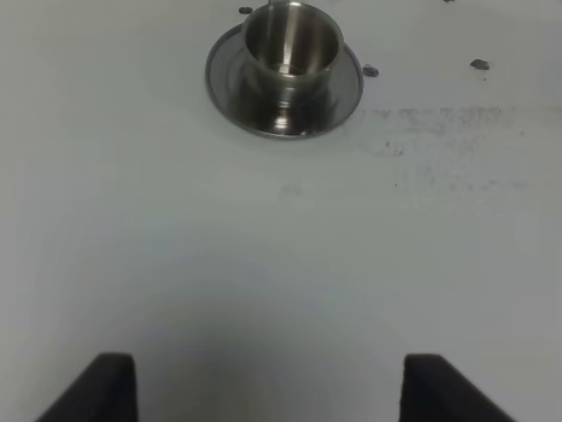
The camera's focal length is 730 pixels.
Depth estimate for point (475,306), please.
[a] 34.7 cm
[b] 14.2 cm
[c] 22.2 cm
a
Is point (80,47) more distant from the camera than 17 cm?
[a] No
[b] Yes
b
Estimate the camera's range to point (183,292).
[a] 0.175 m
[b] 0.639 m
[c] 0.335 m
c
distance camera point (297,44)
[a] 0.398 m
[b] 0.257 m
a
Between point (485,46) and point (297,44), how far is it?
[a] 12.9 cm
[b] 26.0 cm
a
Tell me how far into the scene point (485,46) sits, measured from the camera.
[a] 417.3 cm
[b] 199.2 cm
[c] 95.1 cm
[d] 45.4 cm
d
